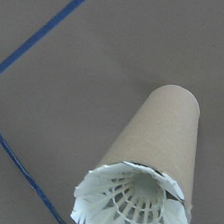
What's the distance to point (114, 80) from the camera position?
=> ~39 cm
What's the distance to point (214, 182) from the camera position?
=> ~39 cm
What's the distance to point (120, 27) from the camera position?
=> ~38 cm
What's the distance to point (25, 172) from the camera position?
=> ~44 cm
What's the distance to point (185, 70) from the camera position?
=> ~37 cm
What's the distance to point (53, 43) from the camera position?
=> ~40 cm
